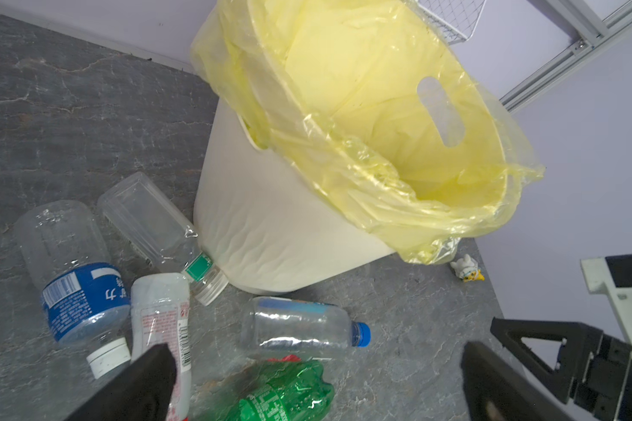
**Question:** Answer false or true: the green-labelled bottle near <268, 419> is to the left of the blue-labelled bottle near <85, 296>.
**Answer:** false

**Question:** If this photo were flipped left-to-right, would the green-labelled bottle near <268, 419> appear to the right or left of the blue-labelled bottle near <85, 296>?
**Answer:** left

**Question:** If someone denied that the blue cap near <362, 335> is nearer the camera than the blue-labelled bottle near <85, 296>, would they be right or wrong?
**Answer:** right

